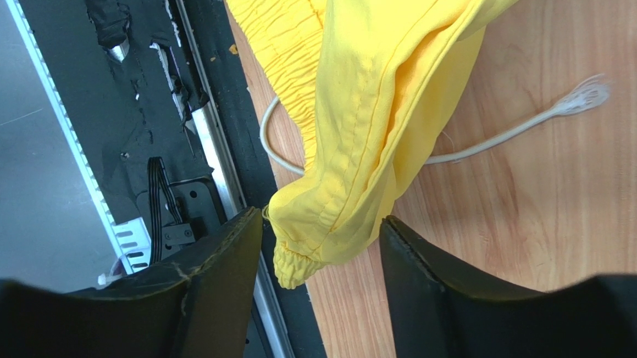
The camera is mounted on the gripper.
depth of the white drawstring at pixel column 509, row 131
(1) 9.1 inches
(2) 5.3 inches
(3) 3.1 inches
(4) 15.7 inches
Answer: (1) 9.1 inches
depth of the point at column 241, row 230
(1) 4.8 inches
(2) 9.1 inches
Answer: (1) 4.8 inches
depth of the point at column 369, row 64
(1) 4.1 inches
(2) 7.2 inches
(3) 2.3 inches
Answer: (1) 4.1 inches
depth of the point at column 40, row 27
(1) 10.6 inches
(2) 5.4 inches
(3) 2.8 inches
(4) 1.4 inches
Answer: (1) 10.6 inches
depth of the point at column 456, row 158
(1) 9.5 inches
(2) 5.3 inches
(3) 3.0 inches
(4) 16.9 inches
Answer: (1) 9.5 inches
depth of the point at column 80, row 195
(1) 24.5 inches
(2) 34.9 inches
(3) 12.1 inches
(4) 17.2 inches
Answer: (3) 12.1 inches
